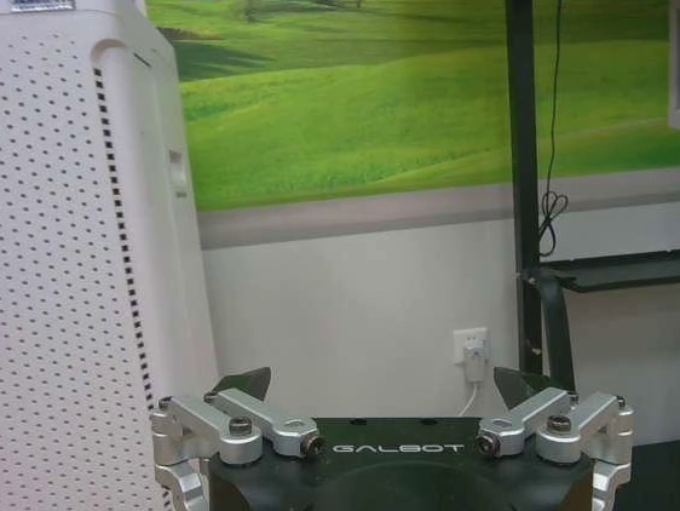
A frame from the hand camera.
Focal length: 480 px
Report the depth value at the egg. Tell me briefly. There isn't an egg in this view.
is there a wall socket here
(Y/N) Y
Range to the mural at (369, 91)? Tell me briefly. Its depth is about 1.059 m.
